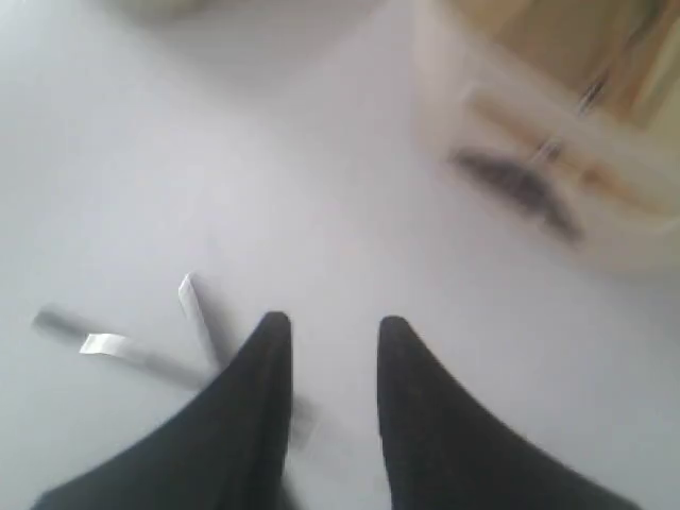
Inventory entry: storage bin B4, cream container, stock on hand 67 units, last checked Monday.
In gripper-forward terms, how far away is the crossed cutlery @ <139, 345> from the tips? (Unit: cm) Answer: 13.8
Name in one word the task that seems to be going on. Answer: Tidying
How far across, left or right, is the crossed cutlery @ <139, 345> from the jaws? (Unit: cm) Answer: left: 10.2
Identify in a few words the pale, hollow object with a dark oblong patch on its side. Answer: A cream-coloured container
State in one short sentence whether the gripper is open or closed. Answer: The gripper is open.
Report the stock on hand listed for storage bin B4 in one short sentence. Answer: The stock on hand is 67 units.
